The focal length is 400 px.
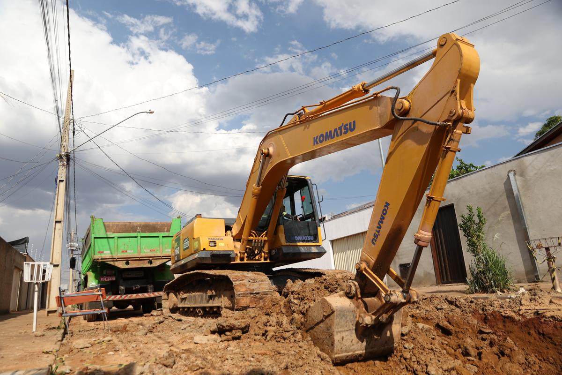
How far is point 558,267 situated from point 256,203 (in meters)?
8.72

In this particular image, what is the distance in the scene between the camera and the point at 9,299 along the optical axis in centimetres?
2048

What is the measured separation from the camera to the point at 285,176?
24.3 feet

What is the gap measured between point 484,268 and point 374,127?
633 cm

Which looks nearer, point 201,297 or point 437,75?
point 437,75

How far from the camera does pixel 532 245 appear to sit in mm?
11227

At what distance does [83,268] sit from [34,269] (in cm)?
596

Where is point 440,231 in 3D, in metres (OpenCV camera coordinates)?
(5.69, 1.56, 14.30)

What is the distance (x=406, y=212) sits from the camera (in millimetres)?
4578

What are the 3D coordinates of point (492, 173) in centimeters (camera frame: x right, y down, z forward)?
(663, -45, 1259)

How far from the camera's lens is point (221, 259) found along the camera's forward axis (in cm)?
777

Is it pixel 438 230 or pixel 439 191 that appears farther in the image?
pixel 438 230

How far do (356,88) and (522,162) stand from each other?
8.69 metres

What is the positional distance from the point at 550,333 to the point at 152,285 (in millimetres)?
10686

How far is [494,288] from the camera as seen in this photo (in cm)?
916

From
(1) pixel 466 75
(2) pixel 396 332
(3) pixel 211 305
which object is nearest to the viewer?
(1) pixel 466 75

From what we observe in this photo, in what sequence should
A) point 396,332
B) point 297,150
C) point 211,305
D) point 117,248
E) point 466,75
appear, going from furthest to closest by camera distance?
point 117,248
point 211,305
point 297,150
point 396,332
point 466,75

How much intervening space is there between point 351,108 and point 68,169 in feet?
50.2

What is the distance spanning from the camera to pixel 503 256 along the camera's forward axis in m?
11.4

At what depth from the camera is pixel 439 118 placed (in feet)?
14.4

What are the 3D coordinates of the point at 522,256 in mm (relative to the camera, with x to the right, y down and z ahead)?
(6936, 1981, 11539)

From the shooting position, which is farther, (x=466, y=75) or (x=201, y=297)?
(x=201, y=297)

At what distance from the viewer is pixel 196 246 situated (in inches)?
315
